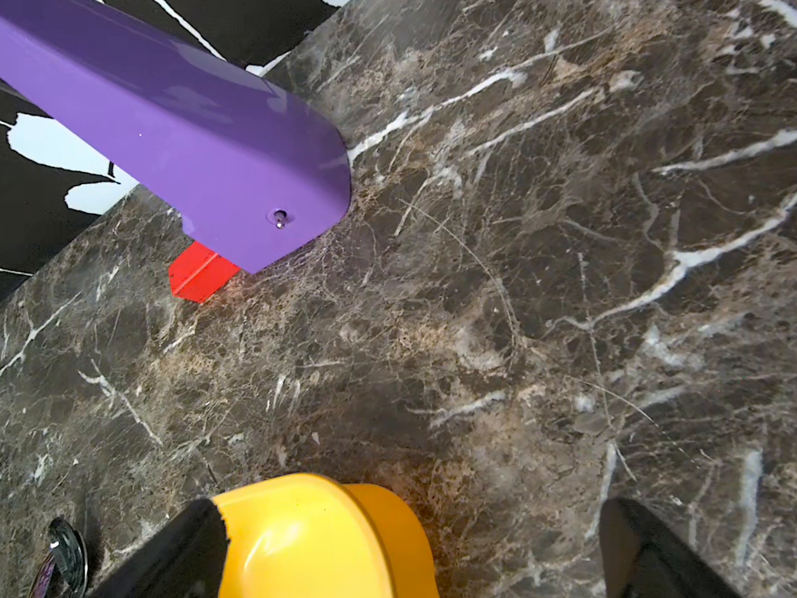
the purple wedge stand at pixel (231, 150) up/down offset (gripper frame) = up 33 millimetres
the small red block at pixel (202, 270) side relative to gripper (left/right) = left
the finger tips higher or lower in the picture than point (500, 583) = higher
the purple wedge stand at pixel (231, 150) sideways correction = left 105 millimetres
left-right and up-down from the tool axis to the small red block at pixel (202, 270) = left 167 millimetres / down 68 millimetres
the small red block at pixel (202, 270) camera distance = 346 millimetres
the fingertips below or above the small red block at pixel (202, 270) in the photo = below
